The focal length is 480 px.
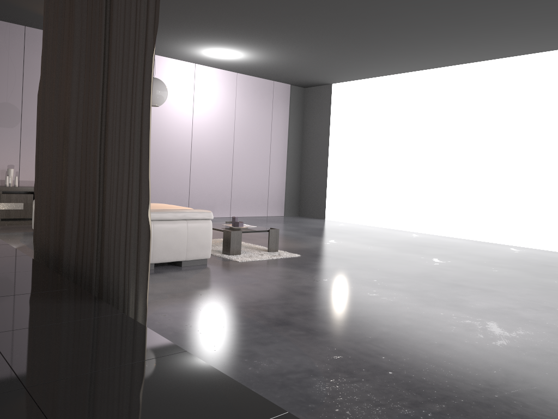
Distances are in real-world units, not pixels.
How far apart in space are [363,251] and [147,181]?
174 inches

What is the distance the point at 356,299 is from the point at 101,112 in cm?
225

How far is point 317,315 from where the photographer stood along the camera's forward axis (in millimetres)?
3193

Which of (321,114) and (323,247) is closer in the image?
(323,247)

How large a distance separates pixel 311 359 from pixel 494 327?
143cm

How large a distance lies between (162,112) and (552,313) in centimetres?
720

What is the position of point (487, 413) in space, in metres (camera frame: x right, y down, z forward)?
(0.84, 0.91, 1.93)

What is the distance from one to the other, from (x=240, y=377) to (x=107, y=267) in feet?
3.14

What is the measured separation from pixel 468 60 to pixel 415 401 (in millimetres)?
7236

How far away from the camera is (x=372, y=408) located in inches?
75.7

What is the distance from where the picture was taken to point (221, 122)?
32.2 feet

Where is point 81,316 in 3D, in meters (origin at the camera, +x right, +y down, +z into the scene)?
(-0.80, 0.53, 1.95)

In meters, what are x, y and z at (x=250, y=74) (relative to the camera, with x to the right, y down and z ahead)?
(-0.59, -2.32, 10.09)

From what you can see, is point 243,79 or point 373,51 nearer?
point 373,51

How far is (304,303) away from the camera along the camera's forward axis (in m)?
3.48

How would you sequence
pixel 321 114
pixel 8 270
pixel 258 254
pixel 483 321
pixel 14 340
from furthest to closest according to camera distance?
pixel 321 114
pixel 258 254
pixel 483 321
pixel 8 270
pixel 14 340

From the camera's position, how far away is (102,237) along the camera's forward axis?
2.65m

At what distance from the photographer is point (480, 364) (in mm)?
2468

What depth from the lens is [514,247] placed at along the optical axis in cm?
734

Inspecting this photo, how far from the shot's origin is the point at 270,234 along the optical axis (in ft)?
18.5

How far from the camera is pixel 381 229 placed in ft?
30.0

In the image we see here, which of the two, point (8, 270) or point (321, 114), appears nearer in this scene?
point (8, 270)

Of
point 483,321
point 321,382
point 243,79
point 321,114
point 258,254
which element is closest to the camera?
point 321,382
